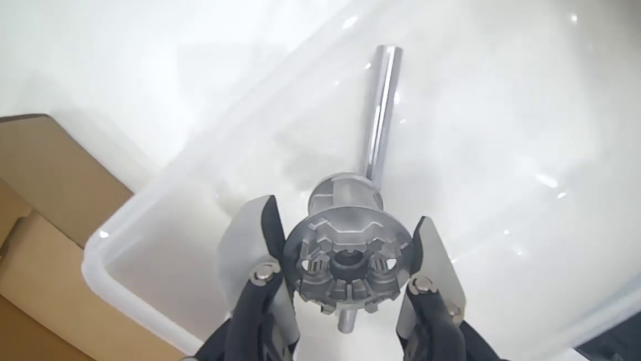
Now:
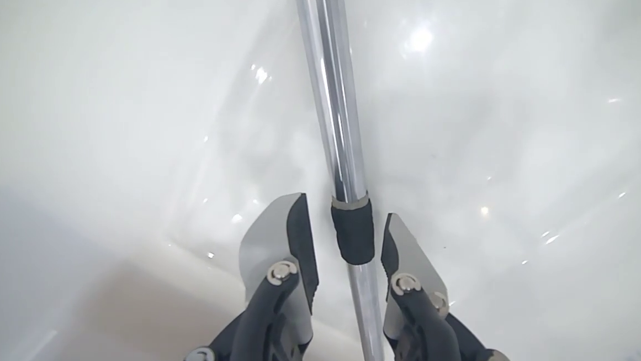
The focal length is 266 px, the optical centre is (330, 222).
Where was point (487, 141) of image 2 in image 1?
[448, 177]
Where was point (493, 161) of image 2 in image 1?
[449, 190]
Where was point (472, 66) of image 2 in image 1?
[447, 133]
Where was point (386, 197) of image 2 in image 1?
[383, 200]
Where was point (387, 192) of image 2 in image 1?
[384, 197]
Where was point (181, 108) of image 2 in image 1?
[271, 110]
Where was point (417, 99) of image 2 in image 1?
[415, 144]
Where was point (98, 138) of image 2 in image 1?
[196, 111]
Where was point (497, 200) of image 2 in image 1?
[447, 215]
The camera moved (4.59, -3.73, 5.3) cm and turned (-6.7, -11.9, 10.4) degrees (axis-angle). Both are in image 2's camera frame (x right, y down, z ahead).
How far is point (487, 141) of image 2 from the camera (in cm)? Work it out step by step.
Same point in image 1: (448, 177)
Lens distortion: small
Corrected for the turn = (448, 177) rotated by (6.7, 11.9, -10.4) degrees = (512, 107)
Disparity in y = 107 - 141 = -34 px
Pixels from centre = 107 - 222 = -115 px
Depth = (focal length * move down - pixels from centre * move ahead) / disparity = (266 * (-3.73) - (-115) * 5.3) / (-34) = (-992.18 - (-609.5)) / (-34) = -382.68 / (-34) = 11.3 cm
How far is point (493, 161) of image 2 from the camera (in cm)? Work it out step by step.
Same point in image 1: (449, 190)
Lens distortion: small
Corrected for the turn = (449, 190) rotated by (6.7, 11.9, -10.4) degrees = (515, 122)
Disparity in y = 122 - 161 = -39 px
Pixels from centre = 122 - 222 = -100 px
Depth = (focal length * move down - pixels from centre * move ahead) / disparity = (266 * (-3.73) - (-100) * 5.3) / (-39) = (-992.18 - (-530)) / (-39) = -462.18 / (-39) = 11.9 cm
